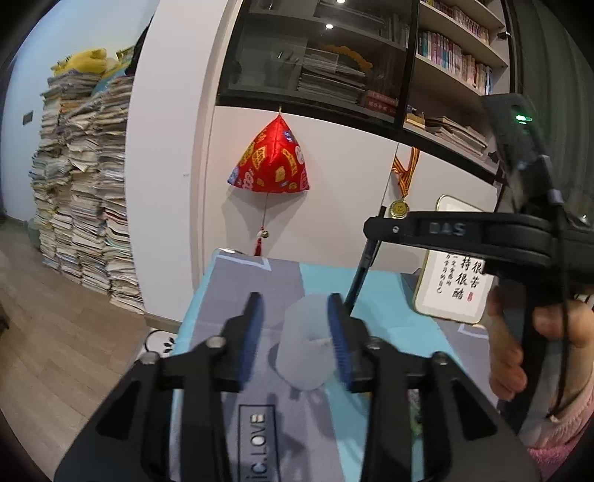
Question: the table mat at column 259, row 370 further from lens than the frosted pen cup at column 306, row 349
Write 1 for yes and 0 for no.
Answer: 1

